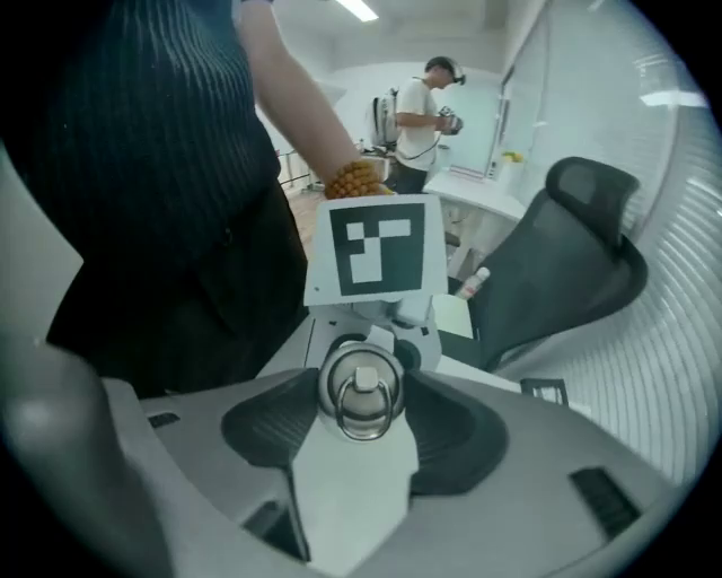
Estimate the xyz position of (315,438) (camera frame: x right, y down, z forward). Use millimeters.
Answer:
(-53, 177, 156)

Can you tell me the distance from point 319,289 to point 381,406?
85 mm

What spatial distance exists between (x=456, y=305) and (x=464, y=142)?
2.995 metres

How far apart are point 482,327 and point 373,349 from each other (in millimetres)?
598

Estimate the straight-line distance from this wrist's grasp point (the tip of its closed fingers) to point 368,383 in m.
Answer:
0.017

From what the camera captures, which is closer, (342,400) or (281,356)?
(342,400)

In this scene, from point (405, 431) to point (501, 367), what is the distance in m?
0.694

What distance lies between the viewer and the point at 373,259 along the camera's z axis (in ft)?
0.308

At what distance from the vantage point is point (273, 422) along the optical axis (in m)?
0.054

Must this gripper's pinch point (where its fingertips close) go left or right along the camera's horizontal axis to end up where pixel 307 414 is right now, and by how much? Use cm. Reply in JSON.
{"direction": "left", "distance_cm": 2.4}

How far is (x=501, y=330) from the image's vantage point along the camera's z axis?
42.2 centimetres

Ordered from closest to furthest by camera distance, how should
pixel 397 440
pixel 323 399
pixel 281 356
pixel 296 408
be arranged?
pixel 296 408 < pixel 323 399 < pixel 397 440 < pixel 281 356

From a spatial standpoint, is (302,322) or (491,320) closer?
(302,322)

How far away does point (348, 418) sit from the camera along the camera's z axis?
0.250ft

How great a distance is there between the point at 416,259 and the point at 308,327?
224mm

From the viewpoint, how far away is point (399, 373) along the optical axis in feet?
0.320

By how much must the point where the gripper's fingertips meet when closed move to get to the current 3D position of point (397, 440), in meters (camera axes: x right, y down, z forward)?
(0.051, 0.132, 0.054)

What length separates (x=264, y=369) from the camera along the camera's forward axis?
21.5 cm

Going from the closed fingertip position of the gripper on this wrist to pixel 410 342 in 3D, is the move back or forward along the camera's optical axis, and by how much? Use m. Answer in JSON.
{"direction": "forward", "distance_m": 0.037}

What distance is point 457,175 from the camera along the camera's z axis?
102.3 cm

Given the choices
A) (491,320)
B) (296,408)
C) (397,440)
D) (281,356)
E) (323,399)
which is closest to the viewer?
(296,408)

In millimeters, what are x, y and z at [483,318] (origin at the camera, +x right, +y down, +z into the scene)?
(439, 115, 526)

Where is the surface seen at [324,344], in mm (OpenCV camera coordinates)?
(-32, 52, 145)

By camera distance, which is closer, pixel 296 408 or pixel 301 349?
pixel 296 408

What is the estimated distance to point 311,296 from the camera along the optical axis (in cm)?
10.3

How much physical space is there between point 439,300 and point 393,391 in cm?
63.1

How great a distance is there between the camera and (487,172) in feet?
6.603
